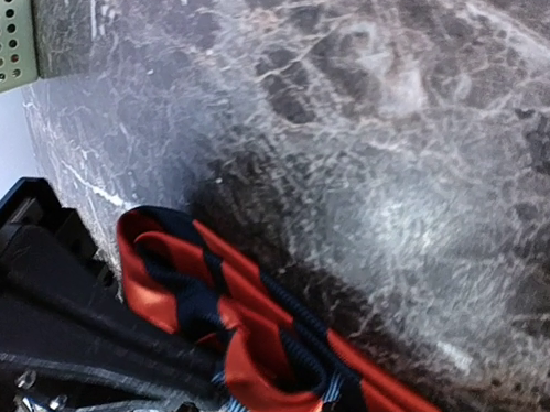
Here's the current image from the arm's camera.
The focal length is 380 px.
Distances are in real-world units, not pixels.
est. distance pixel (412, 175) to pixel (288, 251): 1.7 inches
distance from camera to pixel (291, 351): 3.7 inches
distance from camera to pixel (313, 372): 3.5 inches
